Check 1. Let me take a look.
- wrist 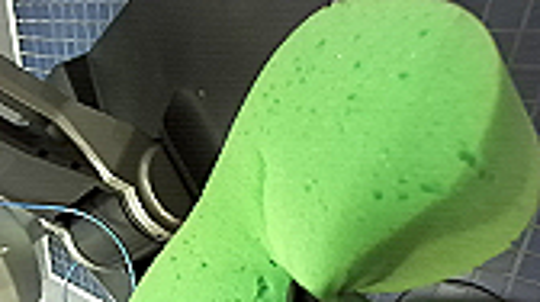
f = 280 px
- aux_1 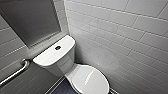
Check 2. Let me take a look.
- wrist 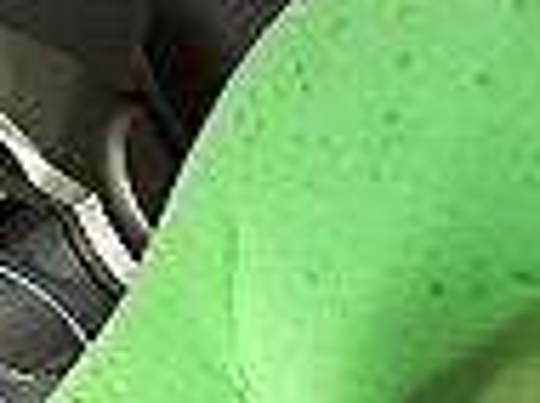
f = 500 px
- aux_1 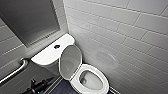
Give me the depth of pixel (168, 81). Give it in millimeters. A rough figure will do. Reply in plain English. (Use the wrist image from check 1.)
Roughly 372 mm from the viewpoint.
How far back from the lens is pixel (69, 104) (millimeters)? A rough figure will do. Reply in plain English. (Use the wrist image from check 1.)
Looks like 288 mm.
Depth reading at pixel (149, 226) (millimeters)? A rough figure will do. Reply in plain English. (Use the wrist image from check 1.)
Estimated at 291 mm.
